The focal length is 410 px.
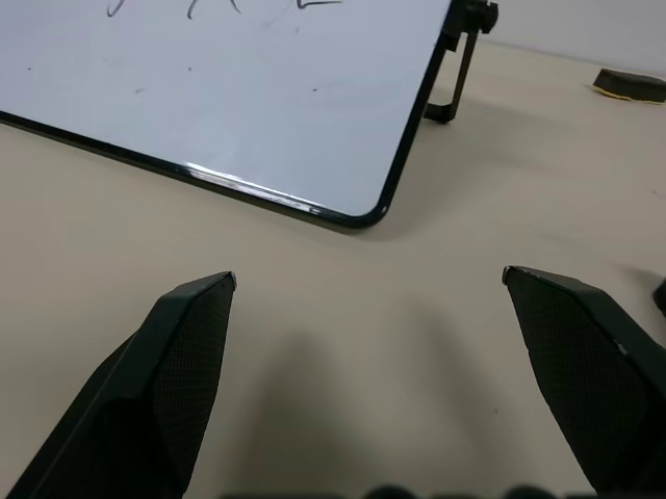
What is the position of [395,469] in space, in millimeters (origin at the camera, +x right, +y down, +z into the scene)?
(19, 60, 111)

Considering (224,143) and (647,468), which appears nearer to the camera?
(647,468)

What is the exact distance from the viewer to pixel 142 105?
206 mm

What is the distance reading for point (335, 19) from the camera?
0.193 m

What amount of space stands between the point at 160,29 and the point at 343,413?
0.214 metres

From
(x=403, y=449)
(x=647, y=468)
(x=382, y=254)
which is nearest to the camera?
(x=647, y=468)

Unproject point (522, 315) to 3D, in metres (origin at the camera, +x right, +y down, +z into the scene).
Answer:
(0.046, 0.016, 0.096)

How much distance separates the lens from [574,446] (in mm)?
75

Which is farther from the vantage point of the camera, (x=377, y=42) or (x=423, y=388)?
(x=377, y=42)

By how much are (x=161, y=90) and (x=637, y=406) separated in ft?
0.727

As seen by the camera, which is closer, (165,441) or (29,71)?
(165,441)

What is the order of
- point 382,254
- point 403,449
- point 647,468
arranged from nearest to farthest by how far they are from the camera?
point 647,468, point 403,449, point 382,254

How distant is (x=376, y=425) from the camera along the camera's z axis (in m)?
0.120

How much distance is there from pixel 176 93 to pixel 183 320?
171 millimetres

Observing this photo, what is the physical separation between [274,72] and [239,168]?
5.1cm

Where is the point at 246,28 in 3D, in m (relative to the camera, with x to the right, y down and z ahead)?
(-0.042, -0.113, 0.207)

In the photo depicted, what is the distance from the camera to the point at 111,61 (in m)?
0.218

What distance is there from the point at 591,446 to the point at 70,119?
0.825 ft

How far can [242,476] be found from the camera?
10.2 cm

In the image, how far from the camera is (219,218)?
0.185 m

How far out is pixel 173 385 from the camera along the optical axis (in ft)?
0.217

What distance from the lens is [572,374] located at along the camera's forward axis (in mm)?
74
